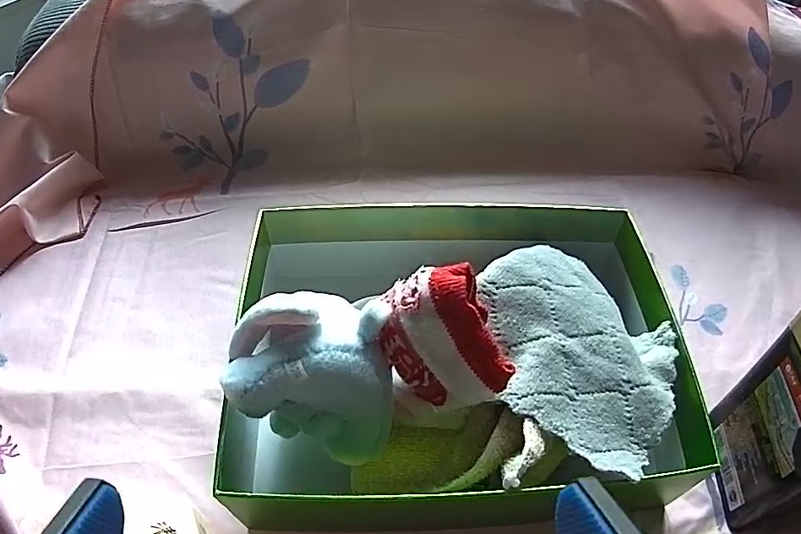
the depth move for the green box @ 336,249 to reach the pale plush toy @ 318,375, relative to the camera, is closer
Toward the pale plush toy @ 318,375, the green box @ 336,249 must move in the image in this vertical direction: down.
